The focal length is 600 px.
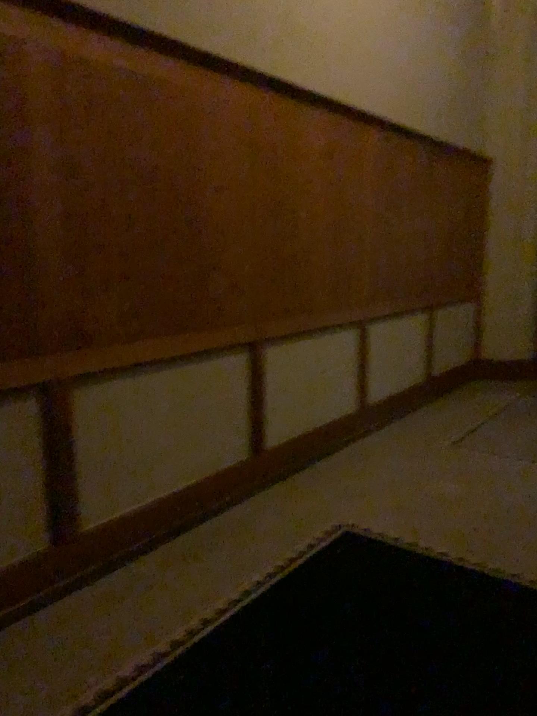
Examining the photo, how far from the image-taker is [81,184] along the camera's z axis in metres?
2.26

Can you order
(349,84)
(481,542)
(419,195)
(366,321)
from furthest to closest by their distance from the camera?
(419,195) > (366,321) > (349,84) > (481,542)

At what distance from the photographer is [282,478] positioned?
138 inches

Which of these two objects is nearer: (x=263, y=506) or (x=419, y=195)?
(x=263, y=506)

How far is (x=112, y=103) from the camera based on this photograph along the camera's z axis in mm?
2328

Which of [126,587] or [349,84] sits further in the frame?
[349,84]

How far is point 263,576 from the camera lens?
8.11 ft

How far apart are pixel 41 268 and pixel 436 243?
11.7 feet

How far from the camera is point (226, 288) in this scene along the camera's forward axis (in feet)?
9.77

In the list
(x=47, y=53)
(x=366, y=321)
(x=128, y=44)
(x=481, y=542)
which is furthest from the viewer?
(x=366, y=321)

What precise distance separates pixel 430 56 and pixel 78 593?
14.3 feet

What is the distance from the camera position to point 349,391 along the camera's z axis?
4.10m

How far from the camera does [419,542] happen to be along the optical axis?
9.05 ft

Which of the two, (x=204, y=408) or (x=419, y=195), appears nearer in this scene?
(x=204, y=408)

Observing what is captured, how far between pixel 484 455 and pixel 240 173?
7.73 ft

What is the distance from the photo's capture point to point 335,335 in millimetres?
3871

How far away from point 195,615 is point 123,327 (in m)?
1.16

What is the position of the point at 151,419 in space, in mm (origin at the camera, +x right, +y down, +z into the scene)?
(-524, 313, 2703)

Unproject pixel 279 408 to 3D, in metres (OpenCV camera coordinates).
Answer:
(0.07, 0.34, 3.49)

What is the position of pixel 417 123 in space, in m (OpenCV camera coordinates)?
(1.10, -1.68, 4.43)

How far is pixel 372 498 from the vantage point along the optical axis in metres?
3.24

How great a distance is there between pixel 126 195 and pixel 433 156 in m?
3.12

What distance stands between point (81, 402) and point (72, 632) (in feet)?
2.74
